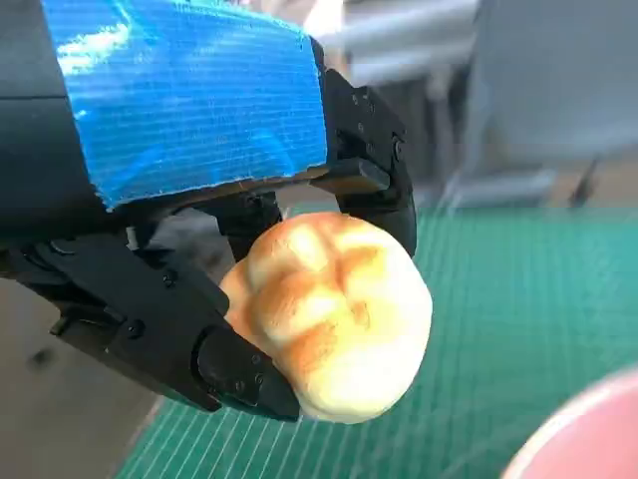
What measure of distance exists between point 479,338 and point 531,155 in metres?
0.61

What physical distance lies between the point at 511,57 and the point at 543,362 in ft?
1.98

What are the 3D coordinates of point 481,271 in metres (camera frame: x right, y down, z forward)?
(0.119, 0.022, 0.283)

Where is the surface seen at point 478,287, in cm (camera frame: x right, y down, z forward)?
(11.3, 3.2, 27.3)

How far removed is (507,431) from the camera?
197 millimetres

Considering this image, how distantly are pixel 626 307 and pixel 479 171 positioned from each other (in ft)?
2.00

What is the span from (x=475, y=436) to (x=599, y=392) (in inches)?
3.91

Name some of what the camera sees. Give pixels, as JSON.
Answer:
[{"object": "round bread roll", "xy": [335, 314]}]

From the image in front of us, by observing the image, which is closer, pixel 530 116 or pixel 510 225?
pixel 510 225

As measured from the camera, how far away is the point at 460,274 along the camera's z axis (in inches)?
11.26

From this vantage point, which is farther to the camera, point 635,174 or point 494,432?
point 635,174

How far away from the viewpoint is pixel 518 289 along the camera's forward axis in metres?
0.26

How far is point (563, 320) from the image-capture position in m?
0.24

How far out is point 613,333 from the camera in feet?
0.73

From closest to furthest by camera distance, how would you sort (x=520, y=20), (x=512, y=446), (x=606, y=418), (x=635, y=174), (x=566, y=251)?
(x=606, y=418) → (x=512, y=446) → (x=566, y=251) → (x=520, y=20) → (x=635, y=174)

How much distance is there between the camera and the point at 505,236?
12.03 inches

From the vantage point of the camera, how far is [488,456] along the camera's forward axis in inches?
7.50

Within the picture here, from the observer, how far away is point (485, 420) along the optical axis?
0.668 feet
